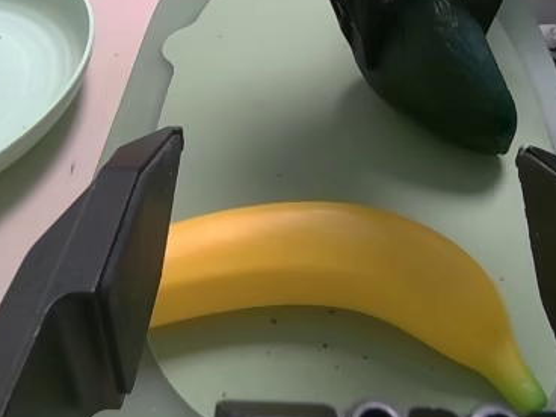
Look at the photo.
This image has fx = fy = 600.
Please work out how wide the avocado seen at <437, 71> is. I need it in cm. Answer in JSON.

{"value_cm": 5.2}

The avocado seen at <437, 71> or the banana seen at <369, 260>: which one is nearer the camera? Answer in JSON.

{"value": "banana"}

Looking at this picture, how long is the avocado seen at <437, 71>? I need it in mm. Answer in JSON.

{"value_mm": 73}

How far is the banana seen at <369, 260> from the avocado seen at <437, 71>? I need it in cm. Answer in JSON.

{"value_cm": 9.7}

